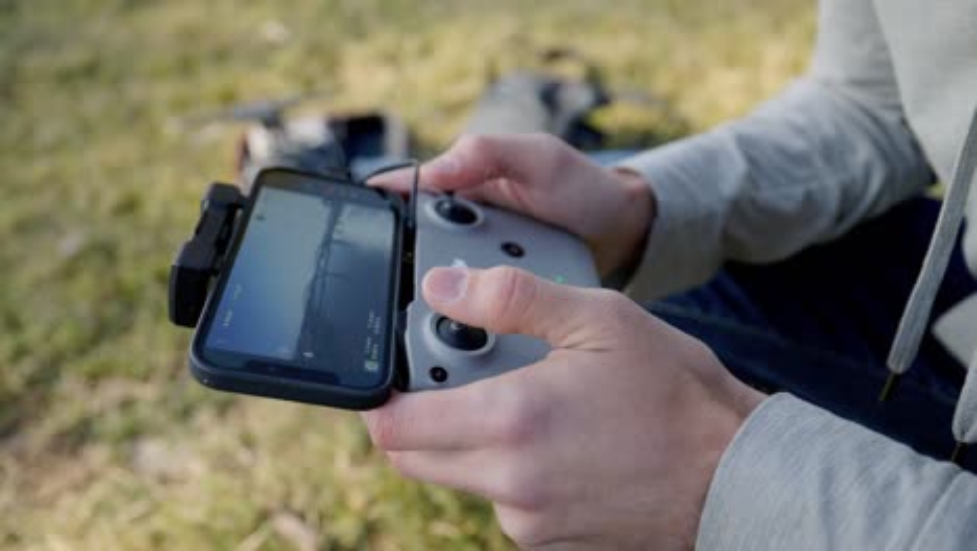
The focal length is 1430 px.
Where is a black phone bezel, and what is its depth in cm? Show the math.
Pixel: (284, 372)
Endpoints: (272, 397), (347, 180)
Size in pixels = √((347 - 272)² + (397 - 180)²) = 230 px
Actual size ≈ 10.8 cm
Depth = focal length · actual size / size in pixels = 1430 · 10.8 / 230 = 67.1 cm
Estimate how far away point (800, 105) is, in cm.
96.3
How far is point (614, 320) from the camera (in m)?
0.67
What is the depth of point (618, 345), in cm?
67.0
